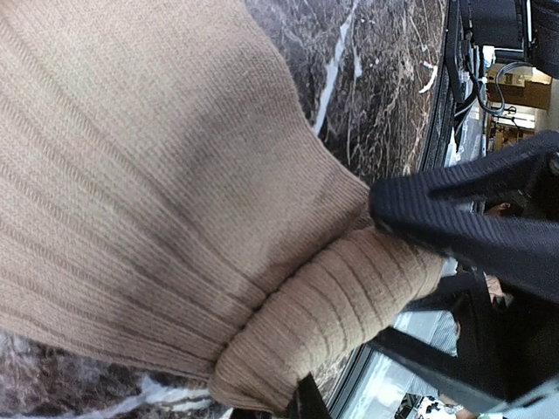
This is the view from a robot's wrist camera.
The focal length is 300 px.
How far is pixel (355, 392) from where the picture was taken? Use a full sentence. The camera sees pixel (355, 392) at a depth of 200 millimeters.
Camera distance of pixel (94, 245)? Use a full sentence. In camera coordinates, pixel (94, 245) has a depth of 48 millimeters.
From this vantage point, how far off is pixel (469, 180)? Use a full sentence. From the viewpoint of this photo, pixel (469, 180) is 72 millimeters away.
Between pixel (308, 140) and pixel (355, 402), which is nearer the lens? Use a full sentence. In the depth comparison of pixel (355, 402) and pixel (308, 140), the closer one is pixel (308, 140).
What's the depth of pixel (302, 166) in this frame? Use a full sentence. Judging by eye, pixel (302, 166) is 82 millimeters from the camera.
